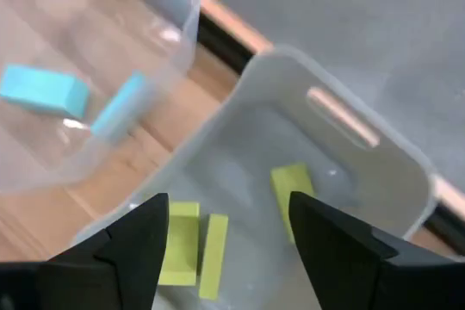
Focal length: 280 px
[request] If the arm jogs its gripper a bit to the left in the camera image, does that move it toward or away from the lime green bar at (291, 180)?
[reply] Away from.
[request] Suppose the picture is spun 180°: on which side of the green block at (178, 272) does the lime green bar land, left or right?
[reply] Left.
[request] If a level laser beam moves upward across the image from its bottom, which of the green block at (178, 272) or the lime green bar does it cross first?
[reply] The green block.
